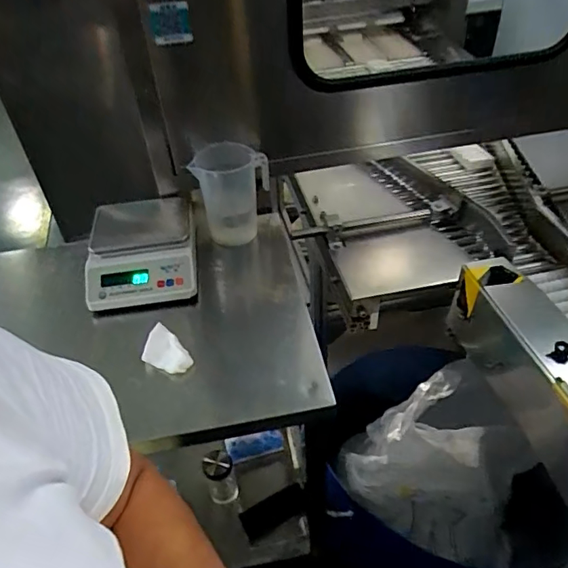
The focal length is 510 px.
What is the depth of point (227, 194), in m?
0.976
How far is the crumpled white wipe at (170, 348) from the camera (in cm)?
80.8
